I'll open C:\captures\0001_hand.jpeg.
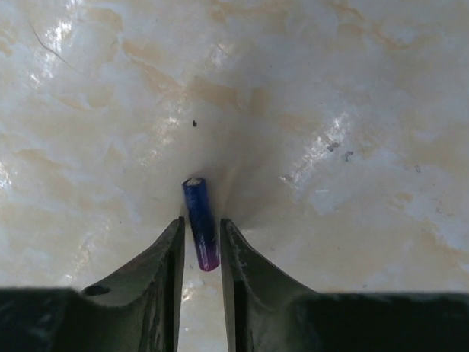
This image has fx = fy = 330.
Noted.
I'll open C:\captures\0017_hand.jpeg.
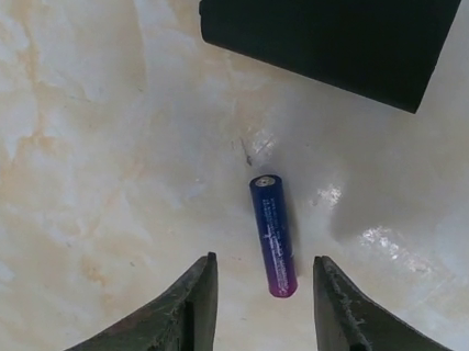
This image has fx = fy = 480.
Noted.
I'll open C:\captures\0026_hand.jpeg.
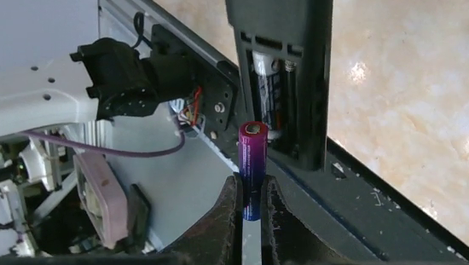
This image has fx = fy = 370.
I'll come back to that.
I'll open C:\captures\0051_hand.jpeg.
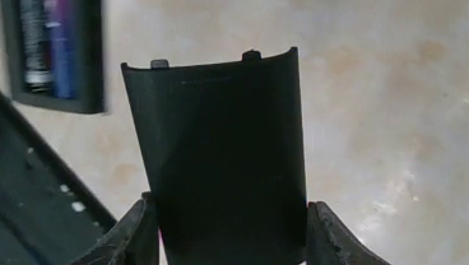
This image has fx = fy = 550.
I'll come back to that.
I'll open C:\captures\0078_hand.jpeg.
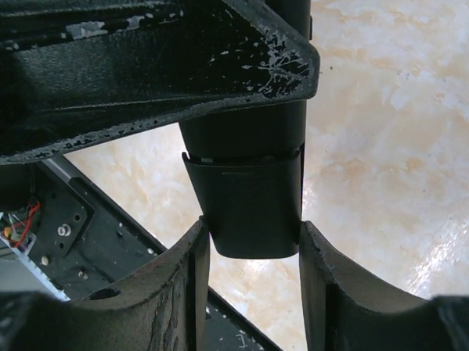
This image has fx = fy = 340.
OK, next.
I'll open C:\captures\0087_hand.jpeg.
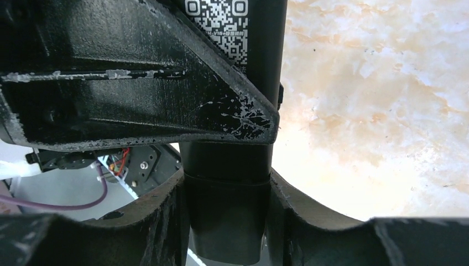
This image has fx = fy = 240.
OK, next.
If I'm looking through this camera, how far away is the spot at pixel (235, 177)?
~10.1 cm.
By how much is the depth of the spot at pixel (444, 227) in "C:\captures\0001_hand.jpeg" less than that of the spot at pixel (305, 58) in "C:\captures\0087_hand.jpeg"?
15.1 cm.
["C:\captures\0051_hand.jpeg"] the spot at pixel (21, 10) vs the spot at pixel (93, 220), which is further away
The spot at pixel (93, 220).
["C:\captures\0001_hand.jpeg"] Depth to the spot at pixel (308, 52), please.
~12.1 cm.
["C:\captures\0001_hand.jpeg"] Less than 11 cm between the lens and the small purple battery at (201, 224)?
No.
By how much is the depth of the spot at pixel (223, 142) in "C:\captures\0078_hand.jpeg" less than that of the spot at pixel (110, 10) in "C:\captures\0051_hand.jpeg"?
27.8 cm.
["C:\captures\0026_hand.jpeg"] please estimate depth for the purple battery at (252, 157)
~12.8 cm.
